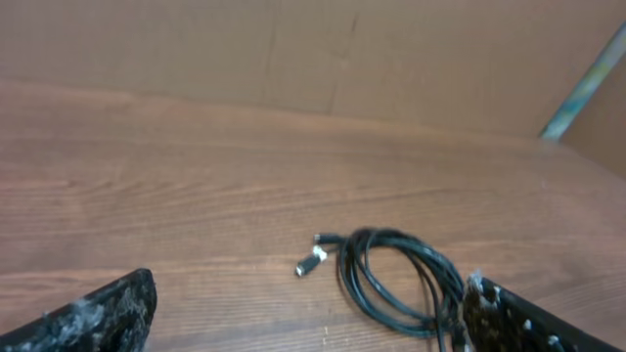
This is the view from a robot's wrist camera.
The depth of the spot at pixel 504,58 is 730 mm.
The depth of the spot at pixel 48,92 is 479 mm.
The depth of the spot at pixel 596,207 is 615 mm.
